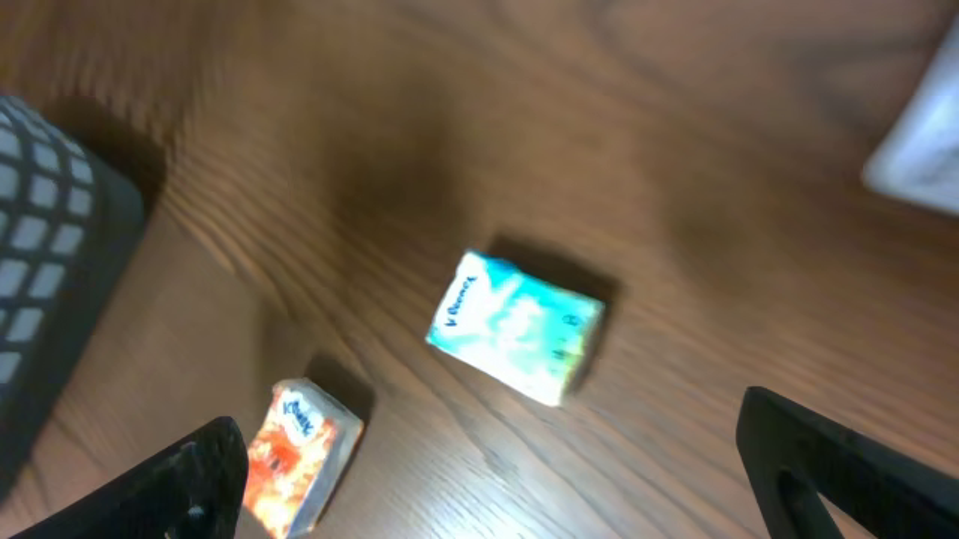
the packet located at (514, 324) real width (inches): 2
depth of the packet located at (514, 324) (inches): 9
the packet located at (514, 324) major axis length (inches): 3
